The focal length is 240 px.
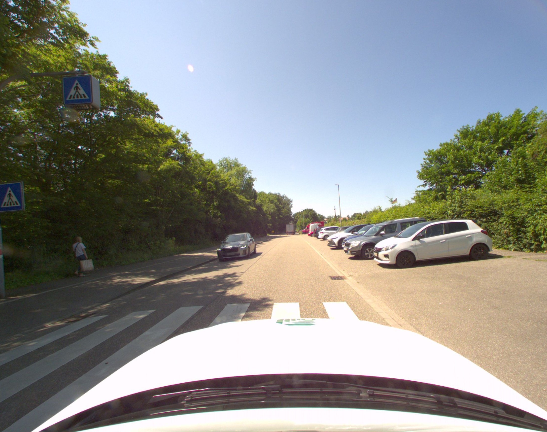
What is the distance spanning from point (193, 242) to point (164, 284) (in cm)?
1904

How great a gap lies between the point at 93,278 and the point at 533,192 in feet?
53.0

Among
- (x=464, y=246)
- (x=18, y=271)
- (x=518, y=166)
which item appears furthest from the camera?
(x=518, y=166)

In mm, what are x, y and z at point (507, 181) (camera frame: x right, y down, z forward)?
(13397, -1966, 12805)

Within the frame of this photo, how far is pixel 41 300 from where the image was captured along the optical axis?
6.76m

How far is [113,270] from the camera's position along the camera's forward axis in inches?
466

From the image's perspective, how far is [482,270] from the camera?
599cm

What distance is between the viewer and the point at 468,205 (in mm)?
10465

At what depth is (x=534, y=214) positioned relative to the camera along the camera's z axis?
738cm

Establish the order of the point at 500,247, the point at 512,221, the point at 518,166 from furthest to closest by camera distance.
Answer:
the point at 518,166 → the point at 500,247 → the point at 512,221

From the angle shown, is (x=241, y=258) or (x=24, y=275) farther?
(x=241, y=258)

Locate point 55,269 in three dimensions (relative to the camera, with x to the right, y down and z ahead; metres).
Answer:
(-8.67, 2.14, 10.33)

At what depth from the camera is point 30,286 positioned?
8.58 m

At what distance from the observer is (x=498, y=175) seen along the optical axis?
13.8 meters

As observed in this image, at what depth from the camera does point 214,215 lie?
3321 centimetres

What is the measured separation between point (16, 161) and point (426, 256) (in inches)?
591

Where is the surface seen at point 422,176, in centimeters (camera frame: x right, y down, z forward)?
(1561, -410, 2412)

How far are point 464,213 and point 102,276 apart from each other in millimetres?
15972

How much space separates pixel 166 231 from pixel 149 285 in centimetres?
1584

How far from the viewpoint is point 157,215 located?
22.4 meters

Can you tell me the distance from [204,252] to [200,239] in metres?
7.40

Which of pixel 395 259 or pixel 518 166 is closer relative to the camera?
pixel 395 259

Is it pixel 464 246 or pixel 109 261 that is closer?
pixel 464 246
